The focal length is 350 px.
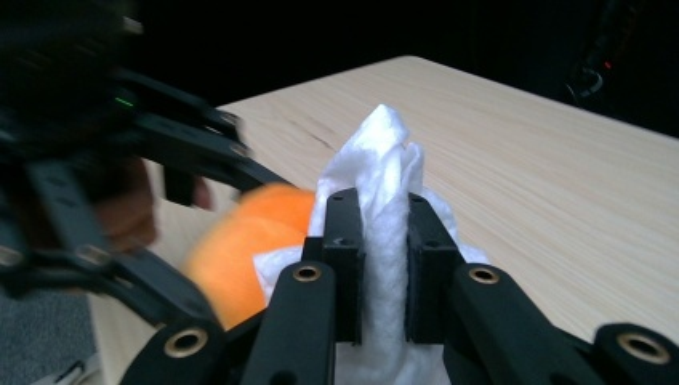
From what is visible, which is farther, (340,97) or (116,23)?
(340,97)

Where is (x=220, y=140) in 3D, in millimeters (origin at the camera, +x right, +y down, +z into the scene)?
(-57, -25, 168)

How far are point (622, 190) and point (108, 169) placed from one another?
0.423 meters

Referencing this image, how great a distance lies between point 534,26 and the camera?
4.920ft

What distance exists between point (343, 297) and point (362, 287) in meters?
0.011

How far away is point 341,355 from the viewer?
84 mm

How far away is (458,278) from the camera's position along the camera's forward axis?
0.217 feet

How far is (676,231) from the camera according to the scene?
0.964ft

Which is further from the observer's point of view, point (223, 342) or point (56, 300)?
point (56, 300)

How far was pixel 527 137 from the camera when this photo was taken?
42.7 cm

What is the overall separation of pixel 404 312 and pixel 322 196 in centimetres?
4.3

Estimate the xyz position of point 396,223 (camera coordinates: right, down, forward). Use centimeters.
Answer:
(1.4, 0.8, 8.8)

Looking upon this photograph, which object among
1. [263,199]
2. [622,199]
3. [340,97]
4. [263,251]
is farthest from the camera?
[340,97]

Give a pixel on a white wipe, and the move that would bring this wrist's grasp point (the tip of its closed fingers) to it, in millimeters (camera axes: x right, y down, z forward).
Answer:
[381, 170], offset (3, -12, -18)

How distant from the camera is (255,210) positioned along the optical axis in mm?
129

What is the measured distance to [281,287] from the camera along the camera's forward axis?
0.064 metres

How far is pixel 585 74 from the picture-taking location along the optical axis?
1.629 meters

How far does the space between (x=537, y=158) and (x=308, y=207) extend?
35.0 centimetres
